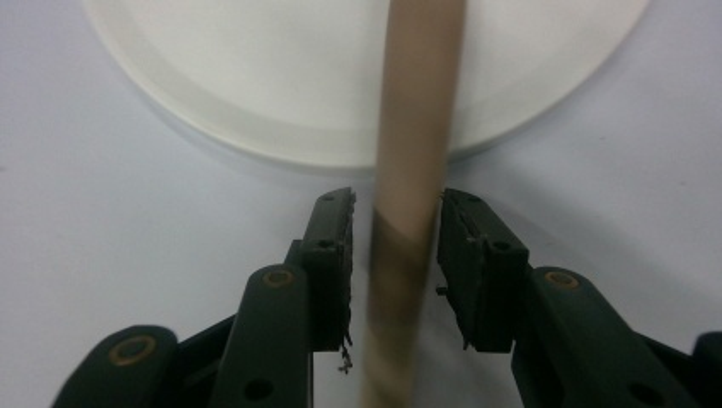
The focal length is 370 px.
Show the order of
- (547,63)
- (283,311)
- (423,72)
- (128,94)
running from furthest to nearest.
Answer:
(128,94), (547,63), (423,72), (283,311)

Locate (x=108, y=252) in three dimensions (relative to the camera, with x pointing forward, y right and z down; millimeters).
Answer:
(130, -89, 17)

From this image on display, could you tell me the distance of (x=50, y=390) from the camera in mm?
128

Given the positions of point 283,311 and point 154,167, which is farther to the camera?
point 154,167

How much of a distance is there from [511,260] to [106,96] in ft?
0.483

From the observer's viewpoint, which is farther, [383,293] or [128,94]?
[128,94]

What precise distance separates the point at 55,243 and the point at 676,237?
0.213 metres

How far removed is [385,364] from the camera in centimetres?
9.8

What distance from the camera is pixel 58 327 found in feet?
0.423

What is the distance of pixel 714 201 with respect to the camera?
0.120 meters

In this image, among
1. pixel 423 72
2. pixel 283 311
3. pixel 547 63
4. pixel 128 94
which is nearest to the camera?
pixel 283 311

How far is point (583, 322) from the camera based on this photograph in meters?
0.059

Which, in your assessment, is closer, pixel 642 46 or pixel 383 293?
pixel 383 293

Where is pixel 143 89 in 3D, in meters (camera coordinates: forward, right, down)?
(0.122, -0.072, -0.039)

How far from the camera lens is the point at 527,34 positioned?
116 mm

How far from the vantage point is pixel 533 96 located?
11.4 cm

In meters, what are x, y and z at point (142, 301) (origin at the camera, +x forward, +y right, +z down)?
(0.128, -0.076, 0.034)

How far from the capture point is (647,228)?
12.0 cm

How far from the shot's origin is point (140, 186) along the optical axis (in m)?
0.132

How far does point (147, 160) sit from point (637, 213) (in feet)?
0.556

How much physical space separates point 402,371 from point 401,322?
0.014 meters

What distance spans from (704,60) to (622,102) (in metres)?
0.030

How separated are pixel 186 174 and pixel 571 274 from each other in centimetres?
12.1
